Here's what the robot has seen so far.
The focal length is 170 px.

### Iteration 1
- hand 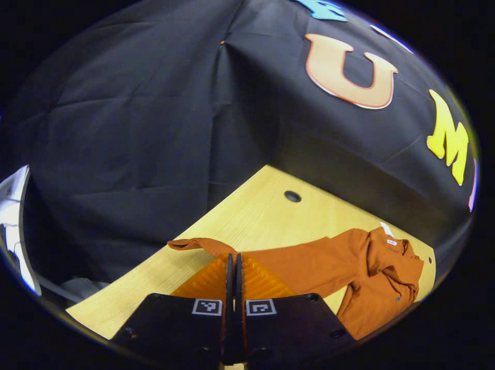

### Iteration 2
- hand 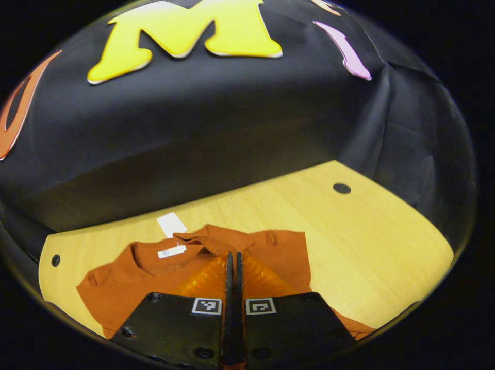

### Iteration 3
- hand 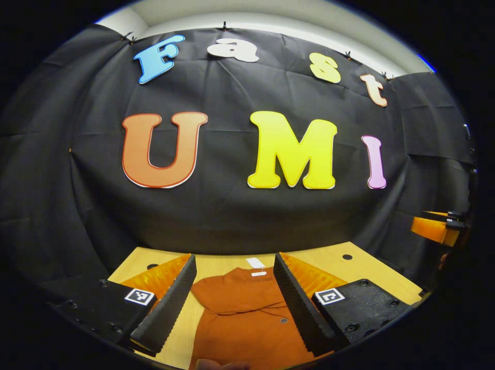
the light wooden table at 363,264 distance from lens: 56.0cm
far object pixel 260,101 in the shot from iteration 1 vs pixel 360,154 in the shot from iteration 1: pixel 260,101 in the shot from iteration 1
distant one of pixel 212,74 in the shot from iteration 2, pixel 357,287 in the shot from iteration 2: pixel 212,74 in the shot from iteration 2
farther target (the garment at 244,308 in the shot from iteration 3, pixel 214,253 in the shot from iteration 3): pixel 214,253 in the shot from iteration 3
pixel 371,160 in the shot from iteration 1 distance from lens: 43.3cm
